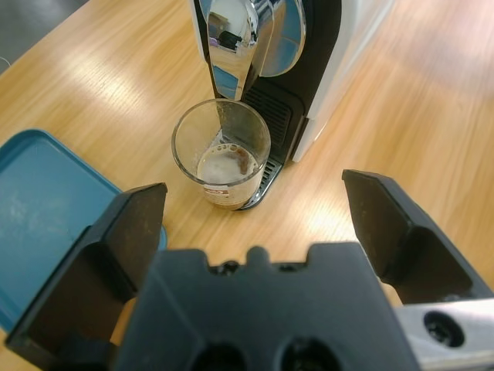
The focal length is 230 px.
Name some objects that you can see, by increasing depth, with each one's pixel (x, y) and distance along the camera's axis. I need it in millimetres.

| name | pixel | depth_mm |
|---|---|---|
| coffee machine | [292, 62] | 126 |
| blue tray | [49, 195] | 257 |

